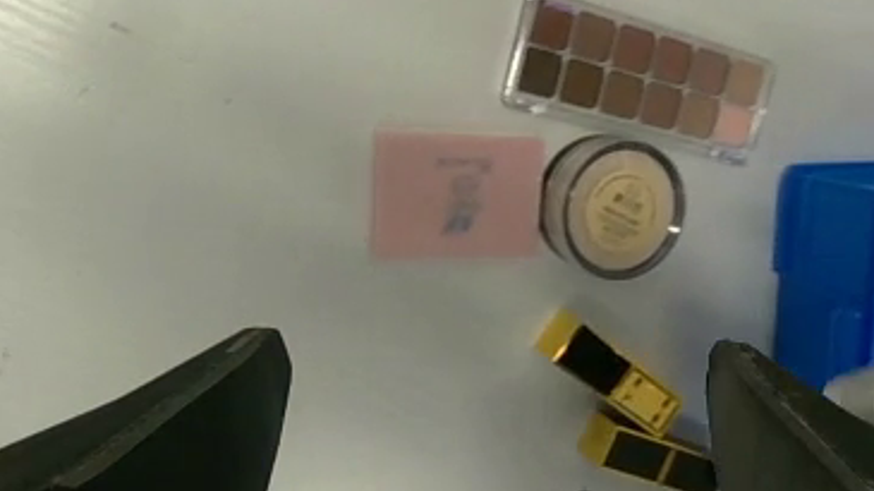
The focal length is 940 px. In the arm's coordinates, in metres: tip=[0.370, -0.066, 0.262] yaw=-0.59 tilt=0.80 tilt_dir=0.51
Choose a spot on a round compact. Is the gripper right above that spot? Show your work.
Round compact: pixel (611, 199)
Where the gripper would land: (250, 186)
Offset right in the picture ≈ 0.148 m
Offset up in the picture ≈ -0.011 m
Picture right, in the arm's axes = (cos(yaw), sin(yaw)) = (cos(-0.59), sin(-0.59)) = (0.831, -0.556)
Picture up, in the arm's axes = (-sin(yaw), cos(yaw)) = (0.556, 0.831)
Move = offset right · picture right + offset up · picture up = 0.148 · (0.831, -0.556) + (-0.011) · (0.556, 0.831) = (0.117, -0.091) m
Target = tip + move = (0.370, -0.066) + (0.117, -0.091) = (0.487, -0.157) m
Distance to move = √(0.117² + (-0.091)²) = 0.148 m
Lined up (within 0.02 m)? 0.148 ≥ 0.02, so no
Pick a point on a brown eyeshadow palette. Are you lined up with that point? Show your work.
Brown eyeshadow palette: pixel (590, 63)
Where the gripper would land: (250, 186)
Offset right in the picture ≈ 0.146 m
Offset up in the picture ≈ 0.047 m
Picture right, in the arm's axes = (cos(yaw), sin(yaw)) = (cos(-0.59), sin(-0.59)) = (0.831, -0.556)
Picture up, in the arm's axes = (-sin(yaw), cos(yaw)) = (0.556, 0.831)
Move = offset right · picture right + offset up · picture up = 0.146 · (0.831, -0.556) + 0.047 · (0.556, 0.831) = (0.147, -0.042) m
Target = tip + move = (0.370, -0.066) + (0.147, -0.042) = (0.517, -0.108) m
Distance to move = √(0.147² + (-0.042)²) = 0.153 m
Lined up (within 0.02 m)? 0.153 ≥ 0.02, so no
